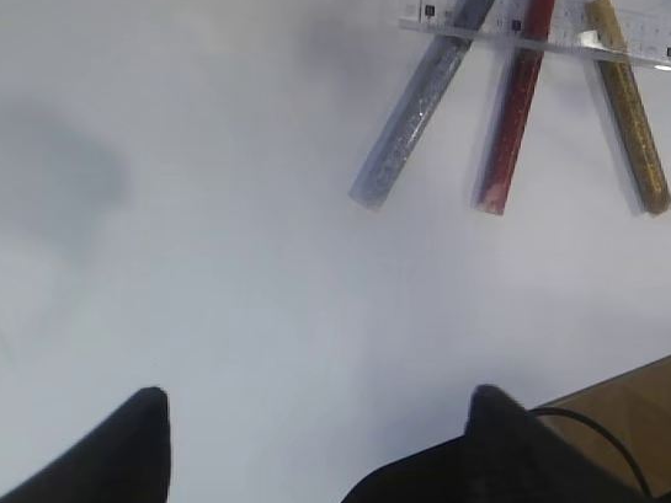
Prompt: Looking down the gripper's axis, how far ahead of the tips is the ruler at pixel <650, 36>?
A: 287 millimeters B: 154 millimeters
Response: A

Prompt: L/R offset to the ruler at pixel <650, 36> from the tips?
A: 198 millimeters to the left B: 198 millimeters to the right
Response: B

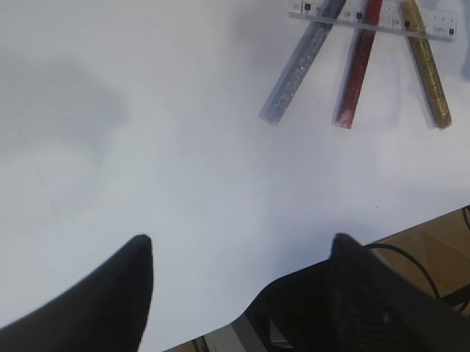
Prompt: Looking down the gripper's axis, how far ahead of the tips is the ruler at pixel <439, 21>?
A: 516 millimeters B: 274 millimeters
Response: B

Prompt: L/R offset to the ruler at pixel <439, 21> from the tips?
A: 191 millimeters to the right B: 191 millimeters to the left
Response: A

